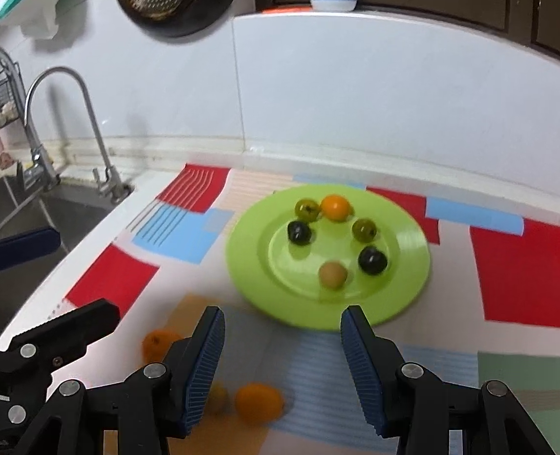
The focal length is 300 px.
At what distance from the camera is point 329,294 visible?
28.1 cm

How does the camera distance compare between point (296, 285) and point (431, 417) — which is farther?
point (296, 285)

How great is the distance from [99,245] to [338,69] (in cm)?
39.1

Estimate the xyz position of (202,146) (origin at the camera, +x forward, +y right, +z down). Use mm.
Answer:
(471, -128, -133)

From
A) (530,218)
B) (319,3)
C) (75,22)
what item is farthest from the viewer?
(75,22)

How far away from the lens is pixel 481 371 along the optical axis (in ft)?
0.664

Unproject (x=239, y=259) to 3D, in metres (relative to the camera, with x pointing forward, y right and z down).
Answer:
(0.308, -0.042, 0.033)

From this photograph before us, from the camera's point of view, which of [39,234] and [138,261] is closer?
[39,234]

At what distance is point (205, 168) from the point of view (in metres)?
0.467

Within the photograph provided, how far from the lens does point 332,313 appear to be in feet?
0.838

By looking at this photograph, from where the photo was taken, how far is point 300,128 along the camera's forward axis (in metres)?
0.402

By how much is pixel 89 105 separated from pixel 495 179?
1.995ft

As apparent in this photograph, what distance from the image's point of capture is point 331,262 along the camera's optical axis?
0.286 m

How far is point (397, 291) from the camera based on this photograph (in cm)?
26.5

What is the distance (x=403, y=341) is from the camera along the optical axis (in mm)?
239

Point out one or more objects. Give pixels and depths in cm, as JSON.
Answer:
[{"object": "orange", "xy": [259, 402], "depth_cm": 18.5}, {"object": "green plate", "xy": [410, 282], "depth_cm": 26.9}]

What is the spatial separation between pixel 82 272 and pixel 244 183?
0.843 feet

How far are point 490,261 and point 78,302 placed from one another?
484mm
